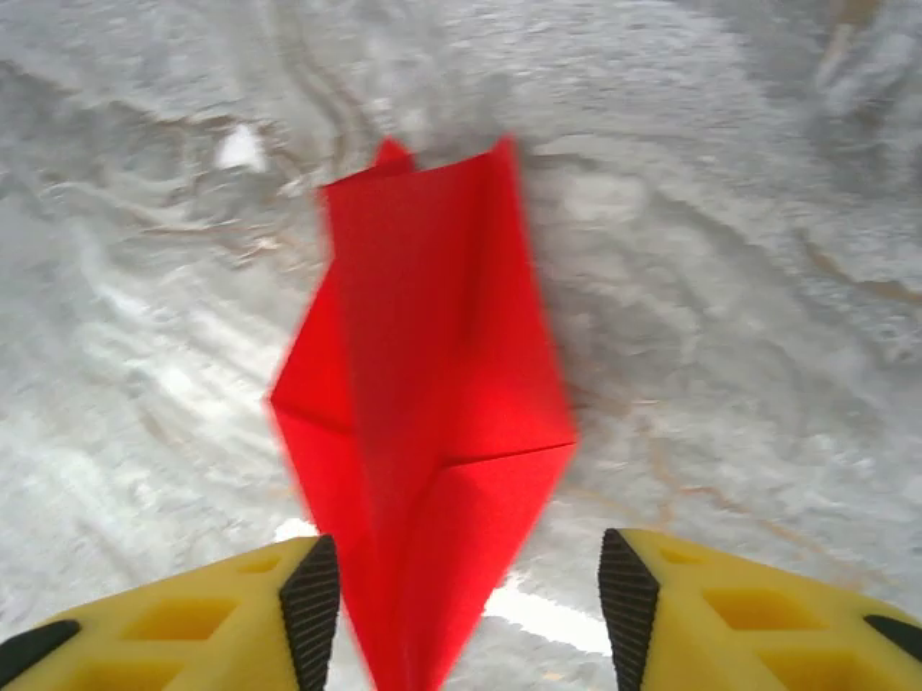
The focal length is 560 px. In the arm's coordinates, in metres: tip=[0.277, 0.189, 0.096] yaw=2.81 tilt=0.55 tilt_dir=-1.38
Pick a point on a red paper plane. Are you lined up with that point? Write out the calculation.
Red paper plane: at (425, 432)
Going straight down, the gripper lands at: (547, 467)
Offset right in the image: about -0.034 m
Offset up in the image: about 0.013 m
Image right, in the arm's axes = (cos(yaw), sin(yaw)) = (cos(2.81), sin(2.81)) = (-0.946, 0.326)
Image up, in the arm's axes = (-sin(yaw), cos(yaw)) = (-0.326, -0.946)
Move = offset right * image right + offset up * image up = -0.034 * (-0.946, 0.326) + 0.013 * (-0.326, -0.946) = (0.028, -0.023) m
Target = tip + move = (0.277, 0.189) + (0.028, -0.023) = (0.305, 0.166) m
Distance to move = sqrt(0.028^2 + (-0.023)^2) = 0.036 m
Lined up (within 0.02 m)? 0.036 >= 0.02, so no
